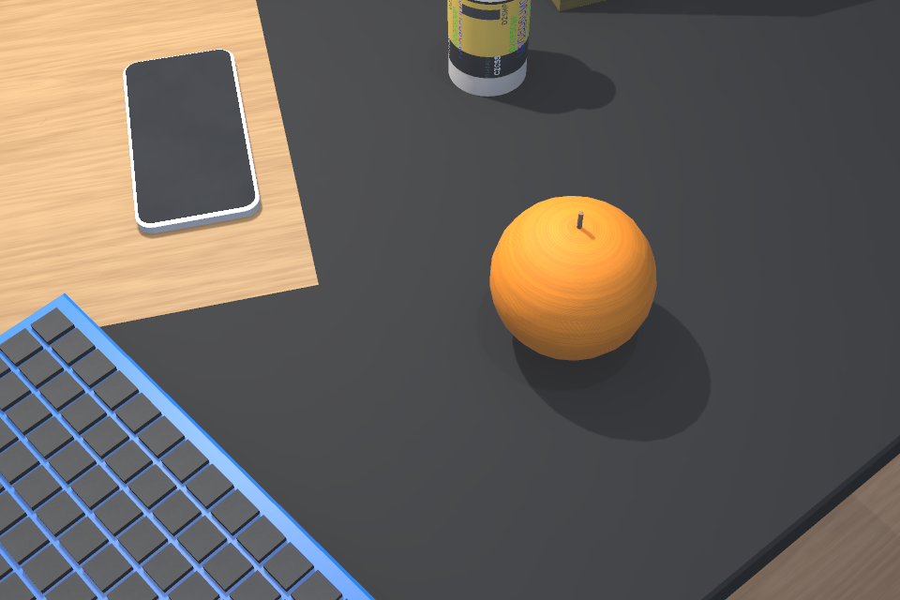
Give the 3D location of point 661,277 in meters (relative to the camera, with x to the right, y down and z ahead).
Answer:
(0.118, -0.012, 0.604)

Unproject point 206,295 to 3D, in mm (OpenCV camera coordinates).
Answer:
(-134, -2, 598)

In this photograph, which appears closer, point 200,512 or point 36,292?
point 200,512

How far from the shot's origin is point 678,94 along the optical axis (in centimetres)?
69.7

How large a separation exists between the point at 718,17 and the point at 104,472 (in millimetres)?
499

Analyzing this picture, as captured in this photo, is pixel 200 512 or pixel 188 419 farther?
pixel 188 419

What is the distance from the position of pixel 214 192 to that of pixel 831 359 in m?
0.356

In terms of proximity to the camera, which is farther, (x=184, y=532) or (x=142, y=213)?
(x=142, y=213)

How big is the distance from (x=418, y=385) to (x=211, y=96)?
0.826ft

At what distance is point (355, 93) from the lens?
2.292 feet

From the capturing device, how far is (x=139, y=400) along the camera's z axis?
53.6 centimetres

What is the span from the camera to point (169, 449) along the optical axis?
1.711ft

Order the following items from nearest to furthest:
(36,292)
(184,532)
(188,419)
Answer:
1. (184,532)
2. (188,419)
3. (36,292)

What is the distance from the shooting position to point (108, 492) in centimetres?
50.5

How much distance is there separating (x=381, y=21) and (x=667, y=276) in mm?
281

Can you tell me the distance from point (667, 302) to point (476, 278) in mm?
106

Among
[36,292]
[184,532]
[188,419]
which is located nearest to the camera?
[184,532]

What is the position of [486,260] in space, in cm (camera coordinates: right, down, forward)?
(2.0, -2.2, 61.3)

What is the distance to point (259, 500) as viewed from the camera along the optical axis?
0.506 meters

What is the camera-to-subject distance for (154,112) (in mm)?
677

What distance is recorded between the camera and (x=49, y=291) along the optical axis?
1.970 feet

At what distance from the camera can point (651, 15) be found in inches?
29.35

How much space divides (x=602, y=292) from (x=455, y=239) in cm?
13.2
